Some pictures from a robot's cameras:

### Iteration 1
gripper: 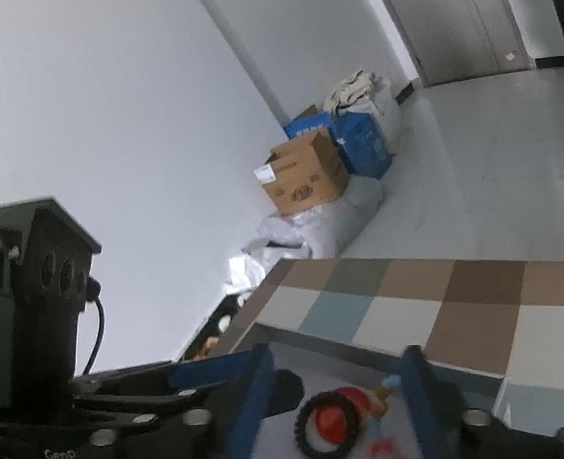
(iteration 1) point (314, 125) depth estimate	1.269 m

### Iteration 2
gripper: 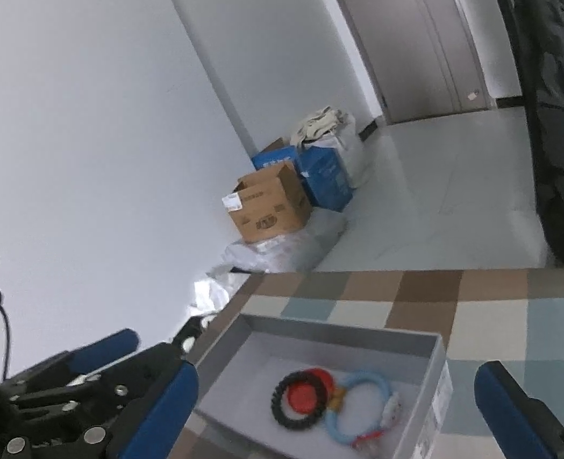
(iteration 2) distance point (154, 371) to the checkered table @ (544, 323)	0.263 m
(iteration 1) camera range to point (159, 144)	1.047 m
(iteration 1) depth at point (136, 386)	0.156 m
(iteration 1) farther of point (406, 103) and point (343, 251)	point (406, 103)
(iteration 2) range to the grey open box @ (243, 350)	0.285 m
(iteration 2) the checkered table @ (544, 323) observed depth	0.186 m
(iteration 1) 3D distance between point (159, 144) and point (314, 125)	0.594 m
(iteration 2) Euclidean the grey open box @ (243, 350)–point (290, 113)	1.602 m
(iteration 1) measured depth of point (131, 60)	0.958 m
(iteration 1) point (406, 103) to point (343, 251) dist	1.501 m
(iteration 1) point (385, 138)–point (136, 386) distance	1.441 m
